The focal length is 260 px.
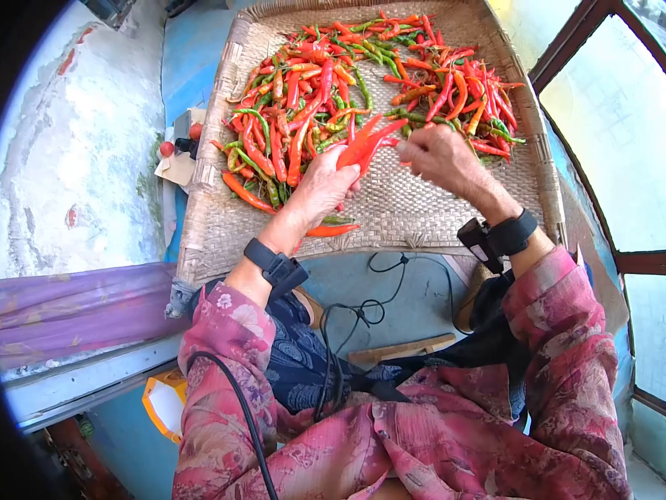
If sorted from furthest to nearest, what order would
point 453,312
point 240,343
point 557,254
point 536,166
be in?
point 453,312, point 536,166, point 240,343, point 557,254

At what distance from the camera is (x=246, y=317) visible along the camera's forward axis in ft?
0.871

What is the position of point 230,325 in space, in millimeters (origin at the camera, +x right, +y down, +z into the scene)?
(-112, 79, 252)

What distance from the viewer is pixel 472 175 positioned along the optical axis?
216 millimetres

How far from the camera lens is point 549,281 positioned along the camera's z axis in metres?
0.184

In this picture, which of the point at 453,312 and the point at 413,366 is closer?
the point at 413,366

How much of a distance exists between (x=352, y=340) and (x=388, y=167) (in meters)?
0.520

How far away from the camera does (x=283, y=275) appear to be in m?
0.296

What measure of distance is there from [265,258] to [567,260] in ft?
1.066

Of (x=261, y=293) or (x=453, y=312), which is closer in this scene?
(x=261, y=293)

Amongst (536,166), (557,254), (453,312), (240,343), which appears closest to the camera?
(557,254)

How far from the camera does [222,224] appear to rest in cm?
40.4

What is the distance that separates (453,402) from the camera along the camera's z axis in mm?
280

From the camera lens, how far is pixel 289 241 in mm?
284

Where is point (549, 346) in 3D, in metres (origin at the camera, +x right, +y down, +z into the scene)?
(0.216, 0.099, 0.176)

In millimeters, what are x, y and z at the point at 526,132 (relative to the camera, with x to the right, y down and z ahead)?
(330, -214, 319)

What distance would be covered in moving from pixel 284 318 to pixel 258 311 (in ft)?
0.433

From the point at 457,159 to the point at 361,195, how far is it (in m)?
0.201

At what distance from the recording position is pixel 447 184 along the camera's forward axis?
235 mm

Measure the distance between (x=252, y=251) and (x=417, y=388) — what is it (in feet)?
0.933

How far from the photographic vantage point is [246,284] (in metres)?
0.271

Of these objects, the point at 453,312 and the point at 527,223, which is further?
the point at 453,312

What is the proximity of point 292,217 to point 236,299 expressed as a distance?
108 mm
